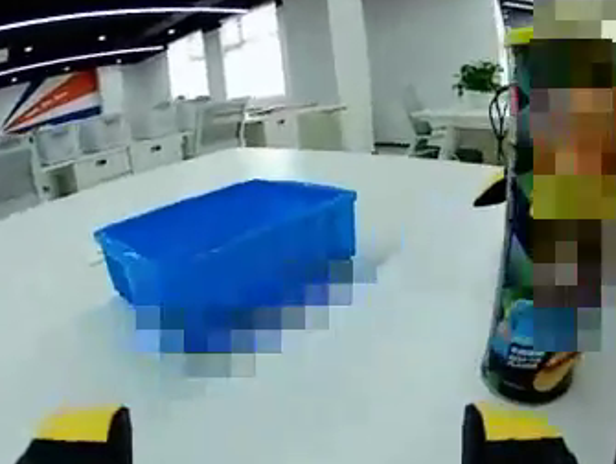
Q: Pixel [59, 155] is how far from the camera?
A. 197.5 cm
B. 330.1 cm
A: A
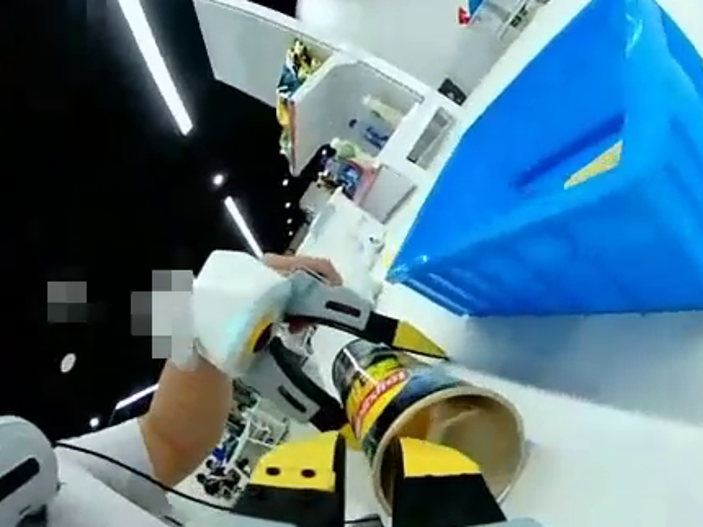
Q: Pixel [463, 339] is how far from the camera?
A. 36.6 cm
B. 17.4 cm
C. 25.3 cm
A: C
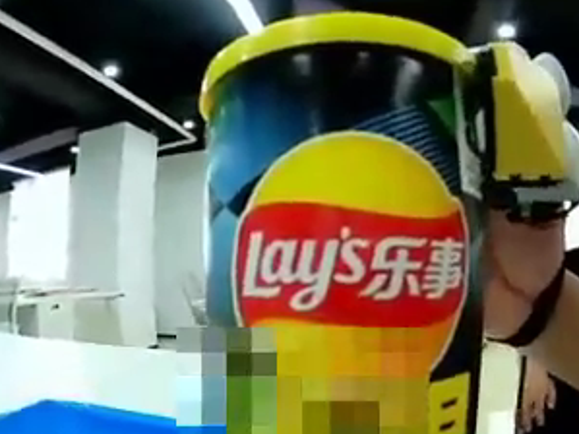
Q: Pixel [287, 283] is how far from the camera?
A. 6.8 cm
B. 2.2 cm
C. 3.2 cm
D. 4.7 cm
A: A
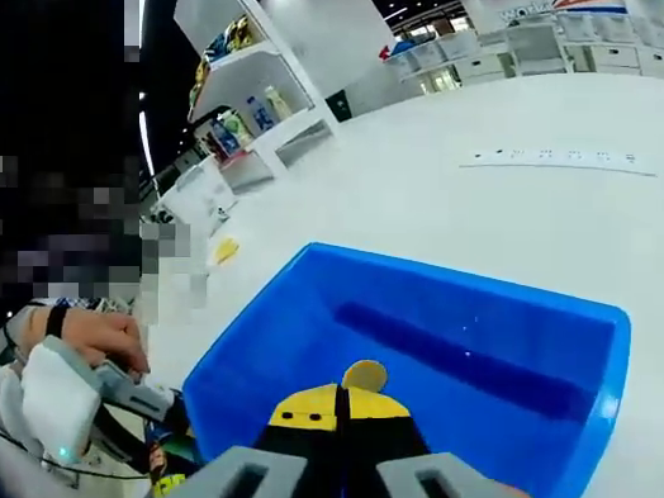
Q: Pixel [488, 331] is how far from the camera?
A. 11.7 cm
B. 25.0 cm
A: A
